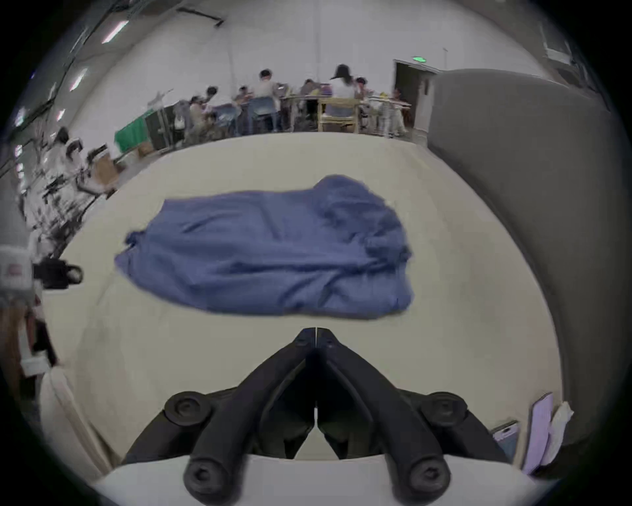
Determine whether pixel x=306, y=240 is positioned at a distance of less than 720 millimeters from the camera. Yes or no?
Yes.
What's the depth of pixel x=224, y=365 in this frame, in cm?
Roughly 18.4 centimeters from the viewpoint.
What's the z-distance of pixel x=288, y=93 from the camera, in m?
Around 2.351 meters.
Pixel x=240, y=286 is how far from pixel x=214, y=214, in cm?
The distance is about 22.5 centimeters.
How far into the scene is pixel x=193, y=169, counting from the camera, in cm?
Estimated at 60.1 centimeters.
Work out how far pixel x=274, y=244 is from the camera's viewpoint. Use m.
Depth: 0.319 meters.
